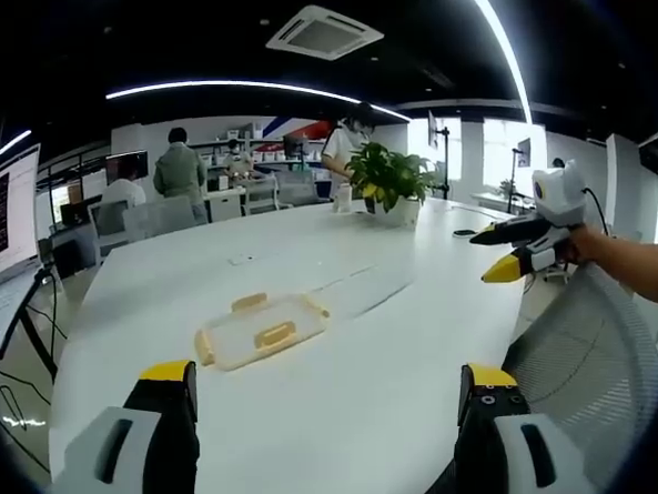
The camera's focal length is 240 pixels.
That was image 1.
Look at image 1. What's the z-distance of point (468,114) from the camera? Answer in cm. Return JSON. {"result_cm": 431}
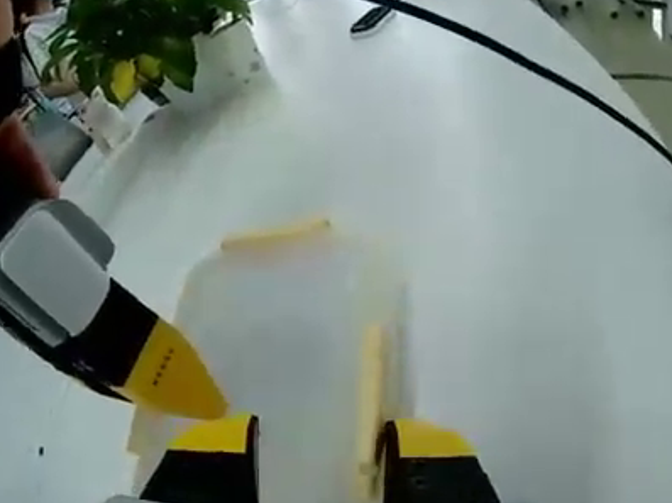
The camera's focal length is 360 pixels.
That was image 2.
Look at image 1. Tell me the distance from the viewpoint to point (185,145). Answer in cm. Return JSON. {"result_cm": 209}
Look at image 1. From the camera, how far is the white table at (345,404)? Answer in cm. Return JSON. {"result_cm": 21}
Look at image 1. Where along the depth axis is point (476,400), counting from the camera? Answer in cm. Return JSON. {"result_cm": 6}
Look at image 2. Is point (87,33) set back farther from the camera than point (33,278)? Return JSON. {"result": true}
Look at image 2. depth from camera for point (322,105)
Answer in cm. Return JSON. {"result_cm": 42}
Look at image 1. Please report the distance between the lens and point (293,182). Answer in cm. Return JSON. {"result_cm": 278}
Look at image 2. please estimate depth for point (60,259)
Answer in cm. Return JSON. {"result_cm": 7}
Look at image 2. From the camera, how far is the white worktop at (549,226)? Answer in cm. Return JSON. {"result_cm": 21}
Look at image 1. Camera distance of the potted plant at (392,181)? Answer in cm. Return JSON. {"result_cm": 84}
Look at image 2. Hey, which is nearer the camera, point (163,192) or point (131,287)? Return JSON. {"result": "point (131,287)"}
